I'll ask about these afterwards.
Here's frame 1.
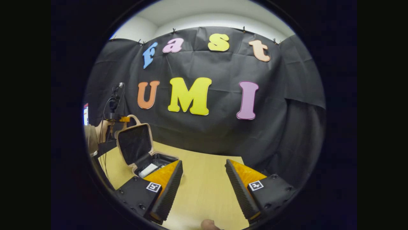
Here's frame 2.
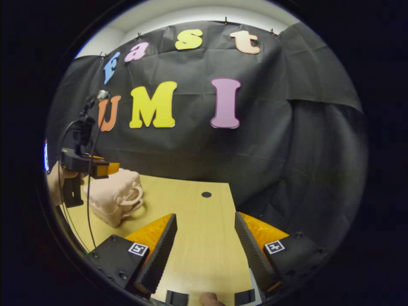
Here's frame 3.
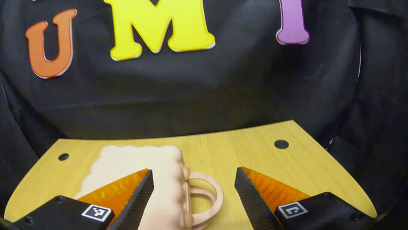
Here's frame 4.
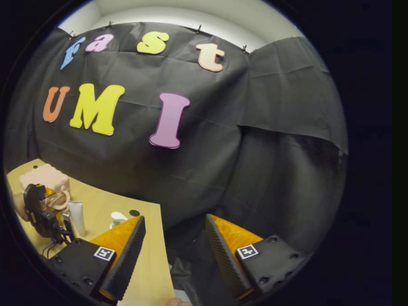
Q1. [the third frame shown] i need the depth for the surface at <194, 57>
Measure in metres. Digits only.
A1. 0.487

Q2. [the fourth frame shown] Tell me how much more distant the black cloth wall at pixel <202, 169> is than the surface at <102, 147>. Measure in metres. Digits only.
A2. 0.215

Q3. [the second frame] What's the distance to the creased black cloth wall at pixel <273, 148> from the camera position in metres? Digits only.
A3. 0.732

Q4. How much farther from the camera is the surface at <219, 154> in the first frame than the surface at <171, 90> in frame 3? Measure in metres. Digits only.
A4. 0.271

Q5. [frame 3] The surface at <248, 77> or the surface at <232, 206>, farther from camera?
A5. surface at <248, 77>

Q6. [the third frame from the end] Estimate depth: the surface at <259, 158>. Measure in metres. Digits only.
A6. 0.761

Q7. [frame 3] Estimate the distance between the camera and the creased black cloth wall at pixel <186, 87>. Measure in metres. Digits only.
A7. 0.537

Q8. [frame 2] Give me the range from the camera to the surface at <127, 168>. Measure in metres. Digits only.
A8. 0.906

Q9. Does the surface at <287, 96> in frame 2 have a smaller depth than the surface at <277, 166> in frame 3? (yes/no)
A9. No

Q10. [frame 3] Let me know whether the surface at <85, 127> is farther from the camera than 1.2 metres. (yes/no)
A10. No

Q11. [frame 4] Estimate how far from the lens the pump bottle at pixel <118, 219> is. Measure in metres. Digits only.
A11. 0.316

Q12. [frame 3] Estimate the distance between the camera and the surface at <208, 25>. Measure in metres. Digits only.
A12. 0.440

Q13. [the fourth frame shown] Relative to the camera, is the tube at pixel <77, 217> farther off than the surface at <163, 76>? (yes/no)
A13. No

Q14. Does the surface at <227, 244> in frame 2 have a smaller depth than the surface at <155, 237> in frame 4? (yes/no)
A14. Yes

